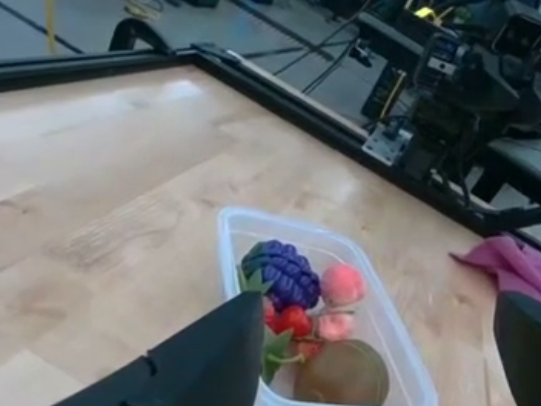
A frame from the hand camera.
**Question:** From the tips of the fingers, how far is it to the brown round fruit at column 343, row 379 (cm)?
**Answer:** roughly 17.7 cm

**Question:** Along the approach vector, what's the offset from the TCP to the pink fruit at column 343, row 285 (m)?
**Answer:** roughly 0.221 m

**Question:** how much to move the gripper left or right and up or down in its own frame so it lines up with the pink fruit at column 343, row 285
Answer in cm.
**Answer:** 0.8 cm left; 10.1 cm down

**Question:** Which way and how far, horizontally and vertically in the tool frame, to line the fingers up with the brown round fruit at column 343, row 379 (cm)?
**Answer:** 0.8 cm left; 11.6 cm down

